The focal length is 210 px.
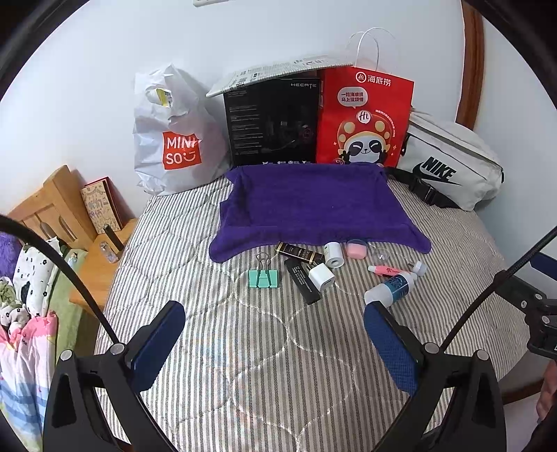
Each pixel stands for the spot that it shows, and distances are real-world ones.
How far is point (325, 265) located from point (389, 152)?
1.263ft

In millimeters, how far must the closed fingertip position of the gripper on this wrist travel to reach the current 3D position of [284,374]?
159

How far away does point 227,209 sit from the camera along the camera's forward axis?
0.371m

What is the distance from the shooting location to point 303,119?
424mm

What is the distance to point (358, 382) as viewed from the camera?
0.206m

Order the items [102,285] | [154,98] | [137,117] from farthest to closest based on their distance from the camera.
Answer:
[102,285], [137,117], [154,98]

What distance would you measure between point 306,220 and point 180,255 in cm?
23.8

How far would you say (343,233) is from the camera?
33.7 cm

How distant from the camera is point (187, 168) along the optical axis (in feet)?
1.381

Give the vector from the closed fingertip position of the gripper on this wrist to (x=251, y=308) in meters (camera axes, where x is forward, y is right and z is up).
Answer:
(0.157, -0.033, -0.059)

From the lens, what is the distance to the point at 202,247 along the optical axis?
36.6cm

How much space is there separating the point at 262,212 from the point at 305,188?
0.118 m

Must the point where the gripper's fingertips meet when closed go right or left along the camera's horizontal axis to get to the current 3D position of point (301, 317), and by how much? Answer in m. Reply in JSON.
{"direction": "right", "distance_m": 0.037}

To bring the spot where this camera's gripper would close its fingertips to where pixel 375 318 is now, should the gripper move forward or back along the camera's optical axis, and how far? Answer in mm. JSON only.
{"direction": "back", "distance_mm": 36}

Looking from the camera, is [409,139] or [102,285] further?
[102,285]

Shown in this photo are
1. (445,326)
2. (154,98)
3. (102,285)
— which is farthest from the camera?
(102,285)

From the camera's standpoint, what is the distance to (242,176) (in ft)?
1.476

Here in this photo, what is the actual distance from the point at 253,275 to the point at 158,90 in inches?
14.42

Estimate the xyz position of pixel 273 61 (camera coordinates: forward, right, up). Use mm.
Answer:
(385, -2, 441)

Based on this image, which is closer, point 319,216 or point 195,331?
point 195,331

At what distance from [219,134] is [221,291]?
1.126ft

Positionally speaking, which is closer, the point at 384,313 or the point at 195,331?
the point at 384,313

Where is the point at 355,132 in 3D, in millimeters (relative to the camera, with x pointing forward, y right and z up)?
(427, 189, 254)

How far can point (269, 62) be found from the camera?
38.6cm

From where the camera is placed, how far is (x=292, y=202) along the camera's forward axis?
16.73 inches

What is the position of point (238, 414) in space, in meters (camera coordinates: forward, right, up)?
(0.189, -0.043, -0.206)

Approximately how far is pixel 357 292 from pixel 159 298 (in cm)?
30.8
